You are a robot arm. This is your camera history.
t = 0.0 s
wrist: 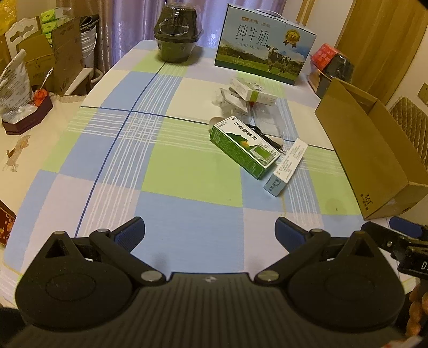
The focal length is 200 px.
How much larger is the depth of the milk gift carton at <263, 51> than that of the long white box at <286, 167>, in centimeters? Around 20.3 centimeters.
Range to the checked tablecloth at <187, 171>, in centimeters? Around 30.5 centimeters.
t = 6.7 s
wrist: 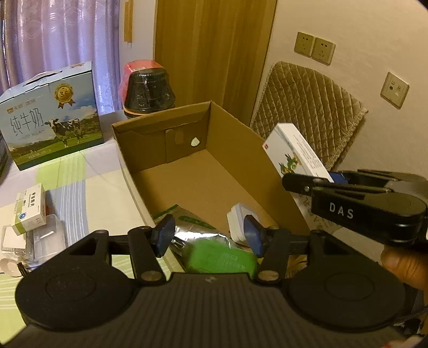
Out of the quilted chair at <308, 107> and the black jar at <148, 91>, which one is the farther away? The quilted chair.
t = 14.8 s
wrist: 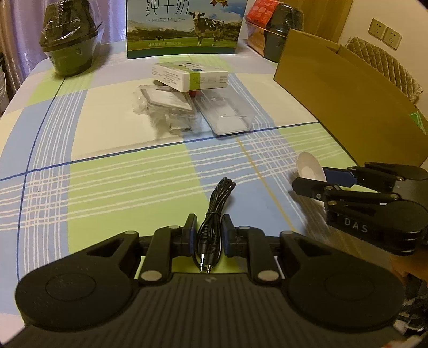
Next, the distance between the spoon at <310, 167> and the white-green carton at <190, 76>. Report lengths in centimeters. Around 17.8 centimeters.
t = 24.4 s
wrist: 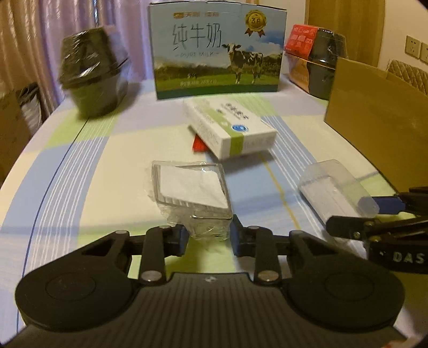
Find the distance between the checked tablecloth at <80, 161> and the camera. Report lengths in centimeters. Around 24.1 centimeters.
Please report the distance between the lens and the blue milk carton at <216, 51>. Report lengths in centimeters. Around 33.4 centimeters.
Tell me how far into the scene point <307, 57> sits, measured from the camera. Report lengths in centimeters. Around 36.8 centimeters.
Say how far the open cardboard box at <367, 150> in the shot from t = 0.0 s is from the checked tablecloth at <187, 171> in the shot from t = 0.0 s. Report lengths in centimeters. Around 35.3 centimeters.
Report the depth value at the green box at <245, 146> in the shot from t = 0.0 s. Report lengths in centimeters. Around 31.7 centimeters.
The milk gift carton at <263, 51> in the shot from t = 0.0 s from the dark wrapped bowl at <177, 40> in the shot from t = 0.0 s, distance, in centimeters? Around 25.3 centimeters.
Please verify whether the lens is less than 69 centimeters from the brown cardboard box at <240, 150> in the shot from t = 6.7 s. Yes.
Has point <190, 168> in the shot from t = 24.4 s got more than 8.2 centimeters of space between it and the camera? Yes.
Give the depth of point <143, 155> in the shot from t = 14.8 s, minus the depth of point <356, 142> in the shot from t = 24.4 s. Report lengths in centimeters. -4.0 centimeters.
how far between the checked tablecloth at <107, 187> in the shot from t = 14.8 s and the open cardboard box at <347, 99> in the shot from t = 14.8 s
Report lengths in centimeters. Around 35.9 centimeters.
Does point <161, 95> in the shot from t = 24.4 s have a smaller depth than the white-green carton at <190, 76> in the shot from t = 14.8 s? No.
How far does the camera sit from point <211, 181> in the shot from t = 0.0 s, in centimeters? Around 30.2 centimeters.
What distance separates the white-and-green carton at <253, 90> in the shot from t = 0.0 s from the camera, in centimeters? Around 37.3 centimeters.
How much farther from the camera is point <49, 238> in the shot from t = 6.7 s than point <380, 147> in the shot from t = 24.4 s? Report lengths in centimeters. 4.9 centimeters.
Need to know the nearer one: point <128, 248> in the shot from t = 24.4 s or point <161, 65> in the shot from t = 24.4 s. Point <128, 248> in the shot from t = 24.4 s.
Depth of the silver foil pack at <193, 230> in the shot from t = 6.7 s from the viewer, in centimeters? Around 27.4 centimeters.
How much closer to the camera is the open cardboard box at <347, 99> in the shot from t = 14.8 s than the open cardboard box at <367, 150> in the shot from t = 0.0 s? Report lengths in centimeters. 6.1 centimeters.
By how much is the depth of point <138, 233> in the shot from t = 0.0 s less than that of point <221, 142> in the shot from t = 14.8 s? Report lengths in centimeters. 12.8 centimeters.
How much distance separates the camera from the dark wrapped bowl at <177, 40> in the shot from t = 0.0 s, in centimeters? Around 44.2 centimeters.
